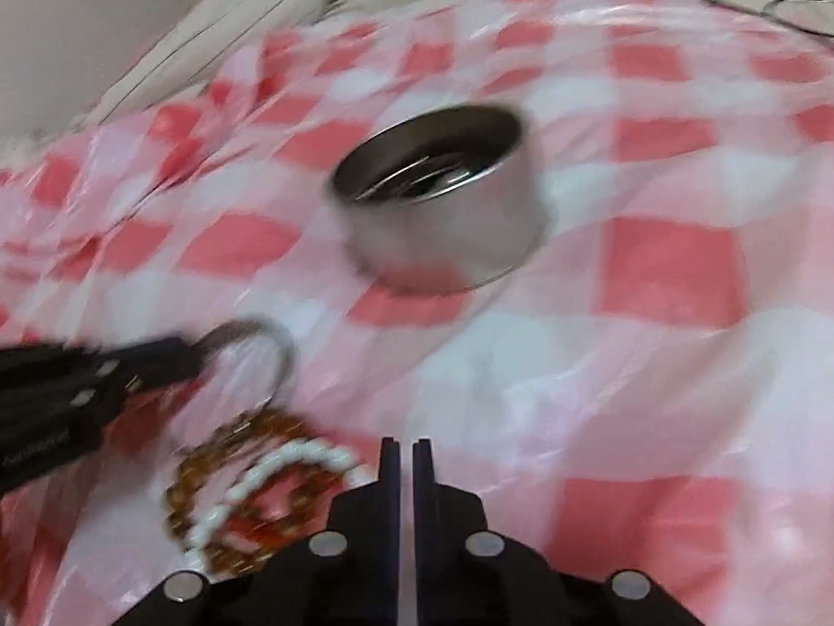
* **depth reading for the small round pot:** 16.8 cm
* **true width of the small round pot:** 8.6 cm
